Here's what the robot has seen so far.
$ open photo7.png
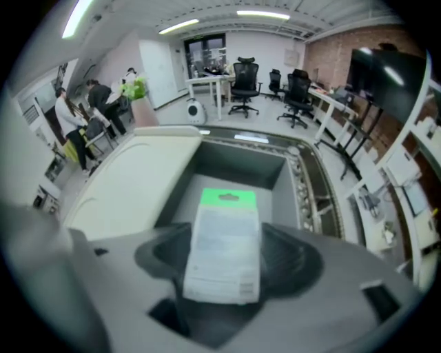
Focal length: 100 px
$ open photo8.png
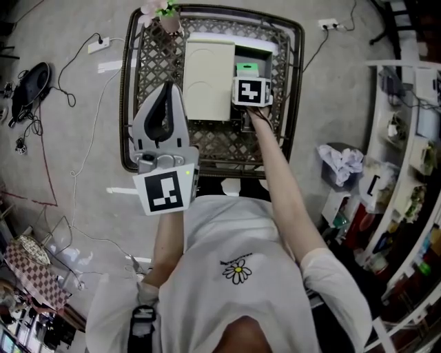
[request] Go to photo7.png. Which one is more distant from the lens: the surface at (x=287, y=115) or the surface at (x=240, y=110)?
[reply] surface at (x=240, y=110)
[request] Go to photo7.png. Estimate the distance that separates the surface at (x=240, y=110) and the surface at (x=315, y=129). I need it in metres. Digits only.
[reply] 1.82
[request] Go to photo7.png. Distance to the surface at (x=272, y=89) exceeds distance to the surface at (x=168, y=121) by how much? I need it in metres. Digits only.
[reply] 0.97
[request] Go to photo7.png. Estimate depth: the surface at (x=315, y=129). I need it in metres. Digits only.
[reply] 1.76
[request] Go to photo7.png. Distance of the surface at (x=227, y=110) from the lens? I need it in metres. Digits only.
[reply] 2.34
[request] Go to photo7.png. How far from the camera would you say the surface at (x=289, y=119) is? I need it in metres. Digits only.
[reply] 2.03
